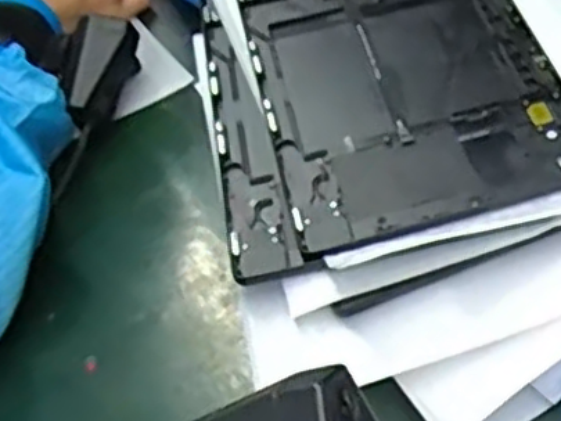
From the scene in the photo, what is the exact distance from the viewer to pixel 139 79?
0.591 metres

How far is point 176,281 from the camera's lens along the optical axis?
18.44 inches

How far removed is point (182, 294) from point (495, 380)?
17.7 cm

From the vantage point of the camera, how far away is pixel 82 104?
54.1 cm

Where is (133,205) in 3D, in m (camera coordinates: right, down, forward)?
(-0.083, -0.003, 0.523)

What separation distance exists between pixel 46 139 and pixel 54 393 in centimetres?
14.6

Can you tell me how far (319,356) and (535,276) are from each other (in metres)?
0.107

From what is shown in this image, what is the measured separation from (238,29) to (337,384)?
36.5 centimetres

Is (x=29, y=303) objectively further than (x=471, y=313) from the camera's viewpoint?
Yes

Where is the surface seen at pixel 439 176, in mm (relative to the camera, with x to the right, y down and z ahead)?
(79, -17, 426)

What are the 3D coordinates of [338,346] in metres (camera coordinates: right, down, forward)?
(0.027, 0.062, 0.397)

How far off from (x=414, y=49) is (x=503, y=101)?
2.62 inches

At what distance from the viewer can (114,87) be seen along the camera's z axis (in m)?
0.568

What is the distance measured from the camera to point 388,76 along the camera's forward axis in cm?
47.6

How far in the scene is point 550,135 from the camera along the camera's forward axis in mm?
425

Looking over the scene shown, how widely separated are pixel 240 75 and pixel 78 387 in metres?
0.187

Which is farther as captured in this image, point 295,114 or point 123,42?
point 123,42

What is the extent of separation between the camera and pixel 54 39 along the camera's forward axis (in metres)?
0.555

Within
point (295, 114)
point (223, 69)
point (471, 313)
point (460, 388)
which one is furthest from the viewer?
point (223, 69)

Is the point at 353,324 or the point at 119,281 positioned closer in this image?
the point at 353,324

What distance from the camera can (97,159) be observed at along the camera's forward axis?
54.2 cm

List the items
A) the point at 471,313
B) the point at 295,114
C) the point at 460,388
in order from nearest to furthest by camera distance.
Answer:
the point at 460,388 < the point at 471,313 < the point at 295,114

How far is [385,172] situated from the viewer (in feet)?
1.420
